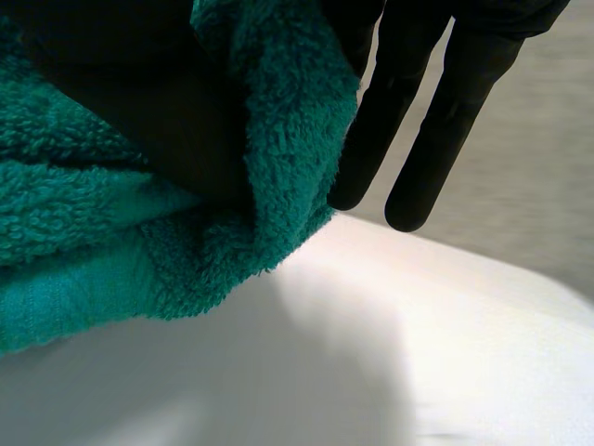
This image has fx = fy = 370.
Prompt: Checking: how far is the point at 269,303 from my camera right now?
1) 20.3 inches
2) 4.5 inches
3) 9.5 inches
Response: 3)

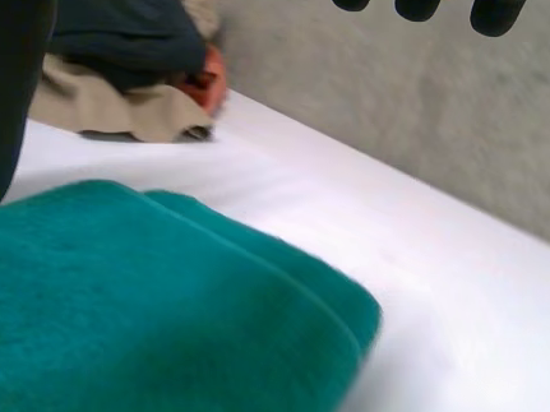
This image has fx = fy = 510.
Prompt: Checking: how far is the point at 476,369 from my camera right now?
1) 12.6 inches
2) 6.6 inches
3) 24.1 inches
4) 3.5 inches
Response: 1)

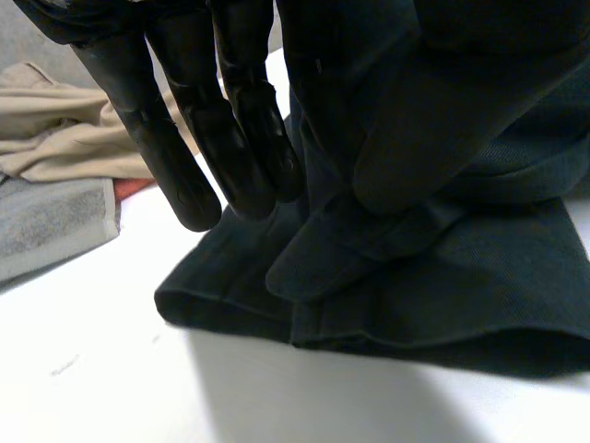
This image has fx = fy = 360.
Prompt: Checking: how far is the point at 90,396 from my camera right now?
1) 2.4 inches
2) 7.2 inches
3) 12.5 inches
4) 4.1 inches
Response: 2)

